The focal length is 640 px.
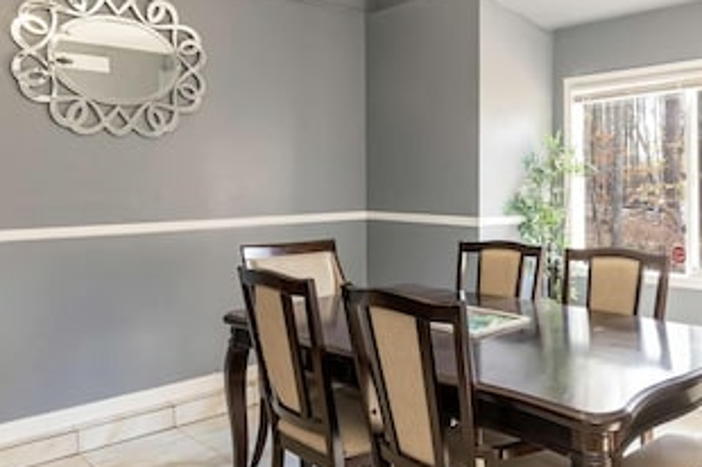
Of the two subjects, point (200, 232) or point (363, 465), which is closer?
point (363, 465)

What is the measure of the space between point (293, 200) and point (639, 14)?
252 centimetres

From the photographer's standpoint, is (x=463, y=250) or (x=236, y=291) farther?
(x=236, y=291)

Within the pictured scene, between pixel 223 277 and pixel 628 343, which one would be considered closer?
pixel 628 343

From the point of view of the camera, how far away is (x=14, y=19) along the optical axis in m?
3.44

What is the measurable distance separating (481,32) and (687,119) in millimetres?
1352

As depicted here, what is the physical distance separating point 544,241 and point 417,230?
86 centimetres

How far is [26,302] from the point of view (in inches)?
141

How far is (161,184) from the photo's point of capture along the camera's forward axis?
3.91m

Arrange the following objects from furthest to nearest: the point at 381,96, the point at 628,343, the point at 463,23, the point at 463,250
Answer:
1. the point at 381,96
2. the point at 463,23
3. the point at 463,250
4. the point at 628,343

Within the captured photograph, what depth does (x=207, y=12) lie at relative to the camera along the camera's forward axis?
13.0ft

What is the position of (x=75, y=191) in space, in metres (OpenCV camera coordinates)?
(-1.38, -0.24, 3.68)

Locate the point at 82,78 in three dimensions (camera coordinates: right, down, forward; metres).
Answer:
(-1.35, -0.83, 3.62)

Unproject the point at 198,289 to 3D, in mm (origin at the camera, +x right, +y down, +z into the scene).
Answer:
(-845, 306, 4049)

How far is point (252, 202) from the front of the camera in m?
4.20

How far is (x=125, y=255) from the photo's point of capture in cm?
381

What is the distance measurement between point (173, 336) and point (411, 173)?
1.72 metres

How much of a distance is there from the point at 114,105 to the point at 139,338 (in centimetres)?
128

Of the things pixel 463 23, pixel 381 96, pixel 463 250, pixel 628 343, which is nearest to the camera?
pixel 628 343

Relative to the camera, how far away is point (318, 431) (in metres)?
2.33

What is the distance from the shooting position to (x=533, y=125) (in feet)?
13.2

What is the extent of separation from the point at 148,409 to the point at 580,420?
2931 millimetres

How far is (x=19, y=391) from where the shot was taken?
356 centimetres
